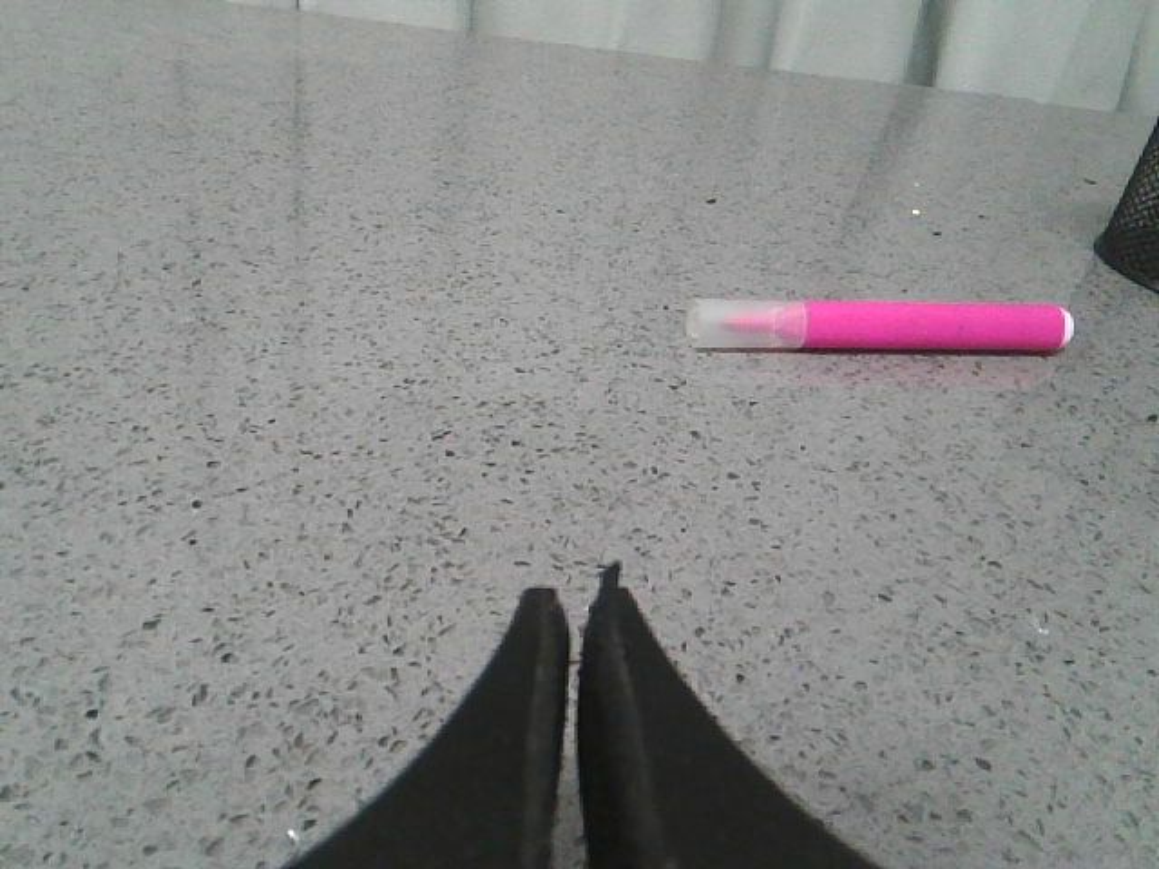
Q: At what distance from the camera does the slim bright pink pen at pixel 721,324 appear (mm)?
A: The depth is 279 mm.
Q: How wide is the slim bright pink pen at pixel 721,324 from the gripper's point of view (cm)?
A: 1.5 cm or so.
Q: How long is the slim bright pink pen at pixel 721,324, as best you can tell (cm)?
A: 13.3 cm.
